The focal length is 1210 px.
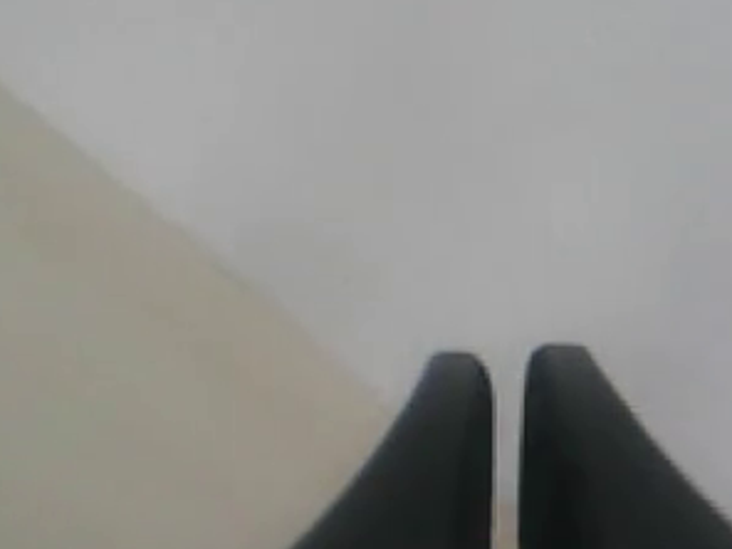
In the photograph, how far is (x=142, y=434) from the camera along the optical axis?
1.791ft

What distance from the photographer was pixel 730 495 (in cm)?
81.8

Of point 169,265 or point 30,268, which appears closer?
point 30,268

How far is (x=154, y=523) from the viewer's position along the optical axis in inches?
20.13

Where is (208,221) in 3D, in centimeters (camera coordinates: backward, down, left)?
(-71.2, -3.1, 8.9)

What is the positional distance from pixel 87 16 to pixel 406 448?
0.59 m

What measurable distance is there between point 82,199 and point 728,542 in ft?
1.97

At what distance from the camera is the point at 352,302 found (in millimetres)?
742

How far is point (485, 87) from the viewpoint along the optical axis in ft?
2.21

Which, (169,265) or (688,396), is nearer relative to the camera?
(169,265)

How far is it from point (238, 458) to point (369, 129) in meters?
0.20

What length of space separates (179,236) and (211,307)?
5.4 cm

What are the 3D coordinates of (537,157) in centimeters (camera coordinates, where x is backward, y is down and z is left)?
(-69.7, -6.8, -9.9)

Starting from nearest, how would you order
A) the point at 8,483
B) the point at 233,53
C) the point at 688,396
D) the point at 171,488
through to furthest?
the point at 8,483 < the point at 171,488 < the point at 233,53 < the point at 688,396

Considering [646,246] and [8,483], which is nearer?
[8,483]

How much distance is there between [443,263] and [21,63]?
260 millimetres

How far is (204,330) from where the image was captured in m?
0.66

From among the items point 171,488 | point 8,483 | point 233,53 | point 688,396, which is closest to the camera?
point 8,483

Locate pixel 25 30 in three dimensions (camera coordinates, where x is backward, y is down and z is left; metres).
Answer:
(-0.652, -0.128, 0.175)

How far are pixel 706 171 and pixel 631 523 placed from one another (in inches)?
25.66

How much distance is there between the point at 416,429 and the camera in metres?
0.10

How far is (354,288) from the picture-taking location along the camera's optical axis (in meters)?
0.74

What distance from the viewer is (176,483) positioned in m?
0.54
